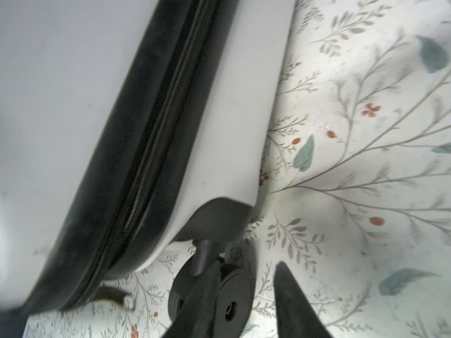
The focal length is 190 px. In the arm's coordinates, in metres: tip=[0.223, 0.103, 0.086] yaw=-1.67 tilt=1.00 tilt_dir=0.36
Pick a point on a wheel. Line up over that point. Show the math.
Wheel: at (235, 294)
Going straight down, the gripper lands at: (245, 273)
Error right in the picture ≈ -0.042 m
Error up in the picture ≈ -0.020 m
Picture right, in the arm's axes = (cos(yaw), sin(yaw)) = (cos(-1.67), sin(-1.67)) = (-0.099, -0.995)
Picture up, in the arm's axes = (-sin(yaw), cos(yaw)) = (0.995, -0.099)
Move = error right · picture right + error up · picture up = -0.042 · (-0.099, -0.995) + (-0.020) · (0.995, -0.099) = (-0.016, 0.044) m
Goal = tip + move = (0.223, 0.103) + (-0.016, 0.044) = (0.207, 0.147) m
Distance to move = √((-0.016)² + 0.044²) = 0.047 m
Lined up to begin with (within 0.02 m)? 0.047 ≥ 0.02, so no
